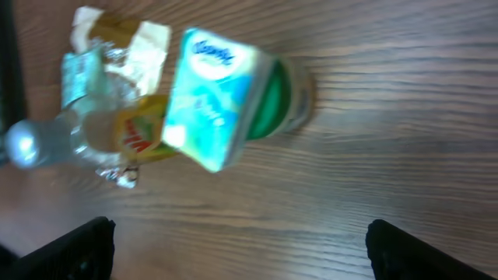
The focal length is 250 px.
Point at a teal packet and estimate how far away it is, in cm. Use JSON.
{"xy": [226, 67], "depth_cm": 13.5}
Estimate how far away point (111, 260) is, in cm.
9.5
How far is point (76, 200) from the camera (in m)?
0.470
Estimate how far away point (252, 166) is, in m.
0.265
